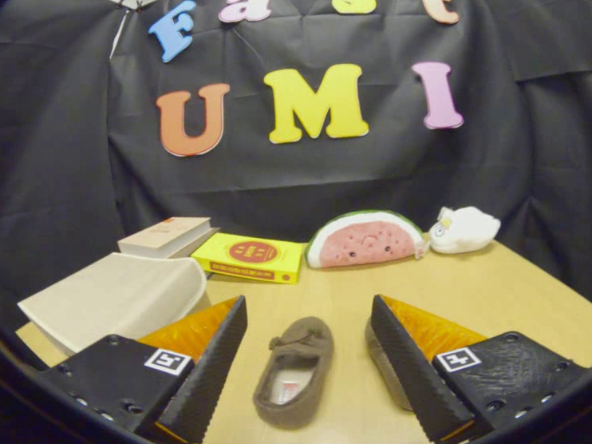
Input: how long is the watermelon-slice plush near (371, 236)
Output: Probably 0.279 m.
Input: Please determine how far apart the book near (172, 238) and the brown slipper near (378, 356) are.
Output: 0.561 m
